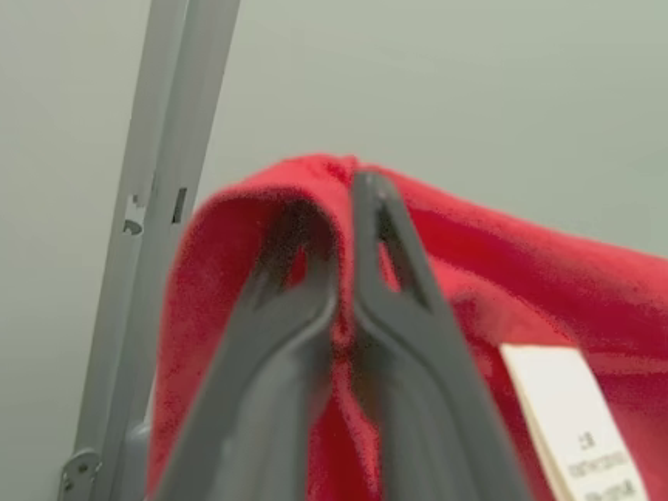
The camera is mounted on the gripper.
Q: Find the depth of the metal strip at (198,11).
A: 56.8 centimeters, roughly.
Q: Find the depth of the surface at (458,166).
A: 84.9 centimeters, roughly.
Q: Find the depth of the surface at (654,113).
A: 102.6 centimeters, roughly.
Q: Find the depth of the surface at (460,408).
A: 7.4 centimeters, roughly.
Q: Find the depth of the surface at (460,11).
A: 72.8 centimeters, roughly.
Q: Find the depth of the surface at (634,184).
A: 108.9 centimeters, roughly.
